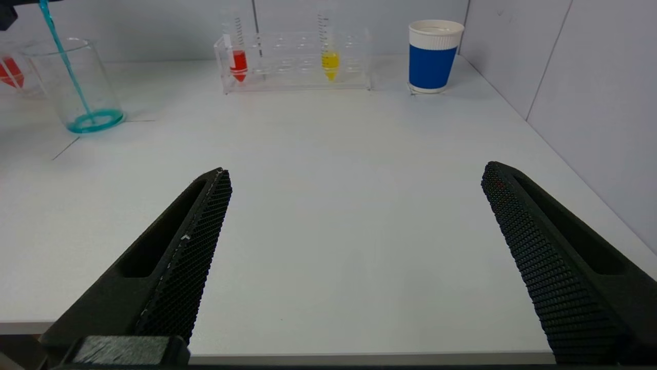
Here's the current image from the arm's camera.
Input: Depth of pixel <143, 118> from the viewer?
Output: 468 mm or so.
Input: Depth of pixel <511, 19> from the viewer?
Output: 466 mm or so.
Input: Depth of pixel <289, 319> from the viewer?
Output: 226 mm or so.
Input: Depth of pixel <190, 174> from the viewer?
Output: 360 mm or so.
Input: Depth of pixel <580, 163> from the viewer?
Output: 342 mm or so.
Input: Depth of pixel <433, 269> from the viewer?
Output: 255 mm or so.
